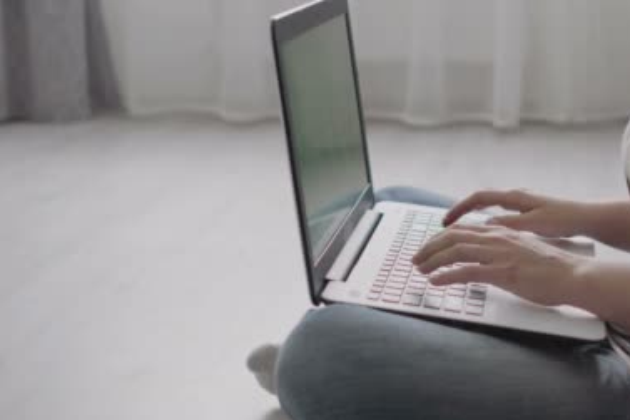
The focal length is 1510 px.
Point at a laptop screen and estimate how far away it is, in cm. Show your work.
Location: (325, 128)
Endpoints: (318, 25), (323, 253)
Size in pixels = √((323 - 318)² + (253 - 25)²) = 228 px
Real size ≈ 20.2 cm
Depth = focal length · real size / size in pixels = 1510 · 20.2 / 228 = 133.8 cm
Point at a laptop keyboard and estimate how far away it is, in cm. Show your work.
Location: (416, 283)
Endpoints: (391, 245), (467, 315)
Size in pixels = √((467 - 391)² + (315 - 245)²) = 103 px
Real size ≈ 8.8 cm
Depth = focal length · real size / size in pixels = 1510 · 8.8 / 103 = 129.0 cm
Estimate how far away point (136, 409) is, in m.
1.477
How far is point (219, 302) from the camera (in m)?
1.744
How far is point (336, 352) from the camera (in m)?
1.201
